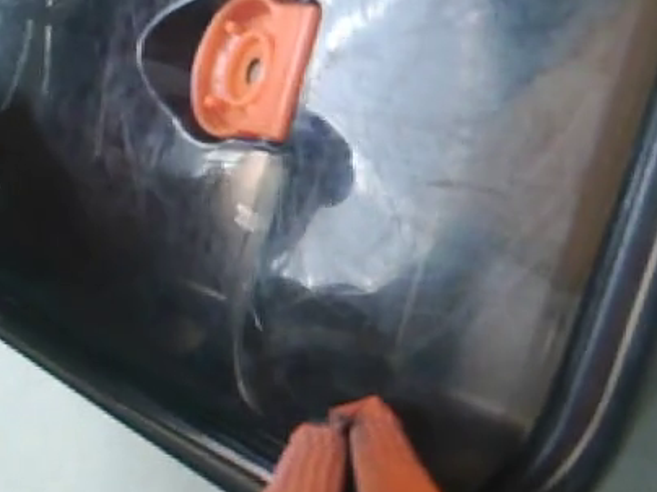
Input: how far apart pixel (33,452) and pixel (324,470)
[m]
Output: 0.215
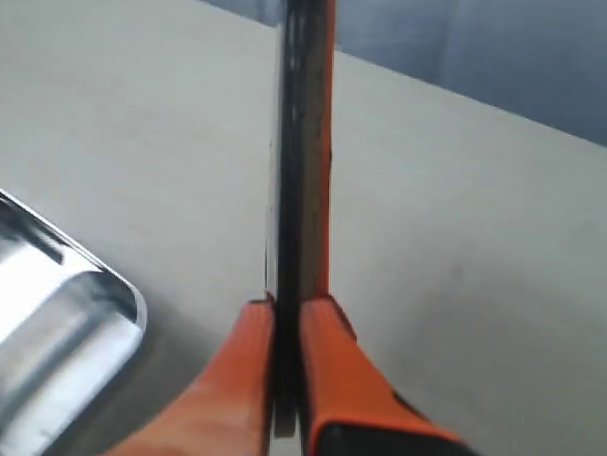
Input: how far apart pixel (569,361) and pixel (150,434)
[m]
Output: 0.392
